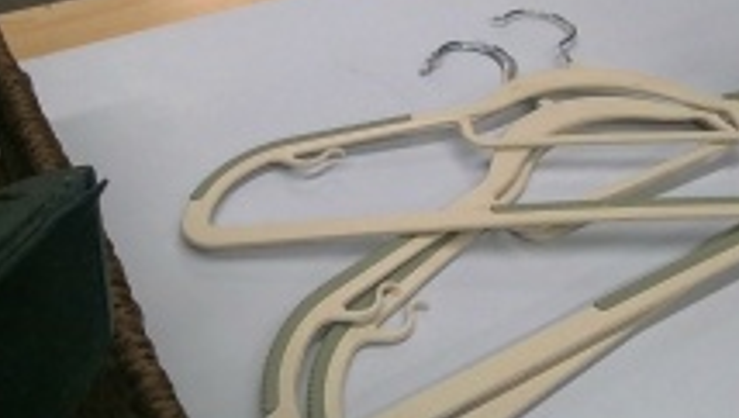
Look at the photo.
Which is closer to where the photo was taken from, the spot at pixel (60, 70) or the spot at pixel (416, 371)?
The spot at pixel (416, 371), I think.
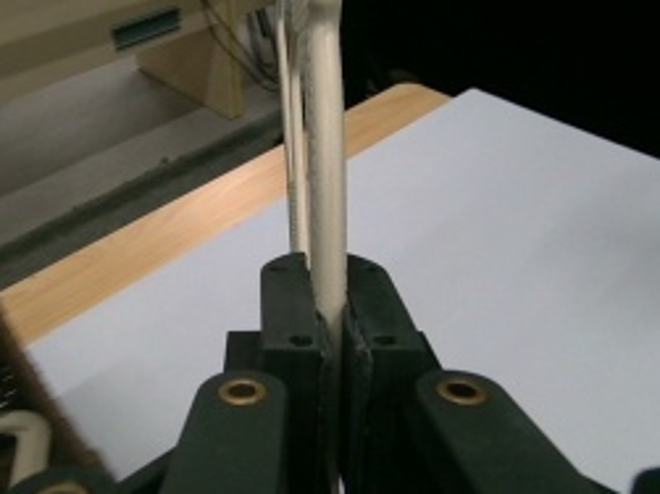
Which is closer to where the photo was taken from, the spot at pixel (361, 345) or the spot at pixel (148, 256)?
The spot at pixel (361, 345), I think.
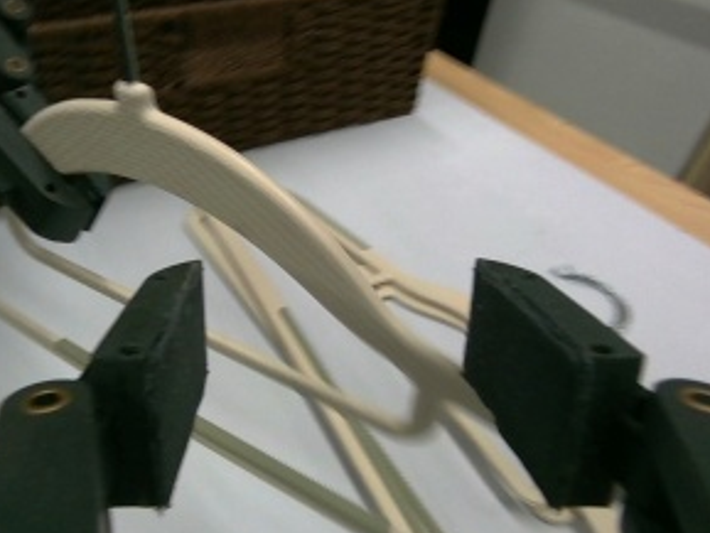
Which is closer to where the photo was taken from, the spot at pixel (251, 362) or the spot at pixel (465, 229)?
The spot at pixel (251, 362), I think.
